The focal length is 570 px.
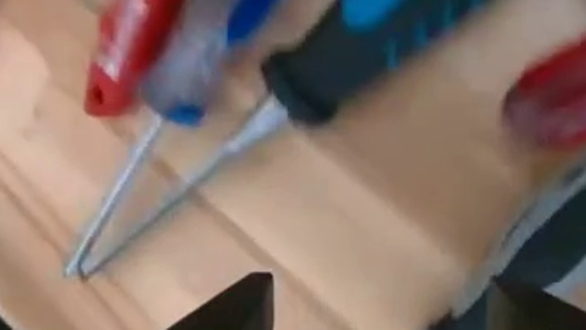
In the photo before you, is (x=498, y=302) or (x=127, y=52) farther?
(x=127, y=52)

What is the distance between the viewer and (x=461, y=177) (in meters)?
0.200

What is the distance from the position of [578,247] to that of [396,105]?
79 mm

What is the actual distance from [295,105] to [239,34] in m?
0.039

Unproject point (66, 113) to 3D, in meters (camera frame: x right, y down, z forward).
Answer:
(-0.106, -0.024, 0.275)

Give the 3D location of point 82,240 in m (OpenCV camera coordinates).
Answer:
(-0.101, 0.037, 0.278)

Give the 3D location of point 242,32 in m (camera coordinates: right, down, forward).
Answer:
(-0.018, -0.048, 0.212)

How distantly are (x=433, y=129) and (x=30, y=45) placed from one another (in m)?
0.195

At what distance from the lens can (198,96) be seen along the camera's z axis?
8.89 inches

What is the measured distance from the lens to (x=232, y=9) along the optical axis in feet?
0.677

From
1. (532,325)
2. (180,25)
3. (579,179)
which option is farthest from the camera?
(180,25)

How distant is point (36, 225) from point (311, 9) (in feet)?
0.590

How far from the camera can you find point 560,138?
0.166m

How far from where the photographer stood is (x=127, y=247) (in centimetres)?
27.0

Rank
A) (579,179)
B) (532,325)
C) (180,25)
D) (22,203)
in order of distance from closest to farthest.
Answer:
(532,325), (579,179), (180,25), (22,203)

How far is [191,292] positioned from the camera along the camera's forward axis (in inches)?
10.13

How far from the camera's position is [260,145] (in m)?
0.233

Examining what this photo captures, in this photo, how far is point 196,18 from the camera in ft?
0.702

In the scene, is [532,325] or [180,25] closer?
[532,325]

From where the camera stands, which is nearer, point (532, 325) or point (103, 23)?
point (532, 325)

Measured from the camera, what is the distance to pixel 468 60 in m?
0.194

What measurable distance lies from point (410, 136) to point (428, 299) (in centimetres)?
6.2

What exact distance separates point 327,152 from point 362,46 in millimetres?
52
